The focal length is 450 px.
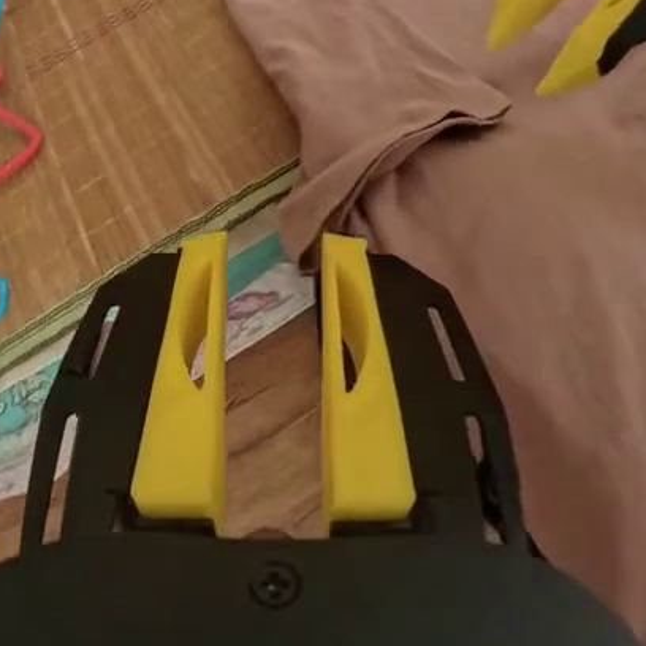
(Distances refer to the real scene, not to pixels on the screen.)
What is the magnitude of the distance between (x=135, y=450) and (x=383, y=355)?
0.05 meters

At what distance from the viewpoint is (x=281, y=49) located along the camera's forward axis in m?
0.21

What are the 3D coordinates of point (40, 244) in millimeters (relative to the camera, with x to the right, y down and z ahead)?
(-143, -35, 196)

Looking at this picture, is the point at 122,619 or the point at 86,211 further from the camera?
the point at 86,211

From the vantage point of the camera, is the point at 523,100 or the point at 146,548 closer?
the point at 146,548

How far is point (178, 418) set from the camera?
0.08 meters

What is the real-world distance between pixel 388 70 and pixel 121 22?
174mm

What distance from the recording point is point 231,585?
52mm

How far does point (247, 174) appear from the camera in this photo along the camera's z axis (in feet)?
0.67

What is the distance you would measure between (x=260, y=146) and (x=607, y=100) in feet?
0.67

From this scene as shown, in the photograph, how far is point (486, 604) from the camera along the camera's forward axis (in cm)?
5.2

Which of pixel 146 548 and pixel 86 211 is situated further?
pixel 86 211

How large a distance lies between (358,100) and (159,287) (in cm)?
15.2

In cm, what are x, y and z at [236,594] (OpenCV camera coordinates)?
(-1.0, 3.5, 5.1)

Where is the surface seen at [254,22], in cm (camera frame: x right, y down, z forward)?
(-3.8, -16.8, 21.3)

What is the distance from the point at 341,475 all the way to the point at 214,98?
208 millimetres

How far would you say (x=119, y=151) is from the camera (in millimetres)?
205

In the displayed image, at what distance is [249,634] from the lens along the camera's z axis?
0.05 m

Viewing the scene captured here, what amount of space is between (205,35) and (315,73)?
0.257ft

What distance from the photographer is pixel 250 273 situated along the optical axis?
0.23 metres

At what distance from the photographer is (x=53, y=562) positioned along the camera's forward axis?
0.05m
